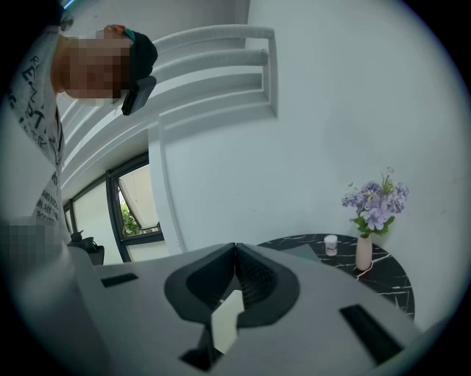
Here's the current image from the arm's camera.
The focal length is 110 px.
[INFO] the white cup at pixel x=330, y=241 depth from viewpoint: 0.351m.
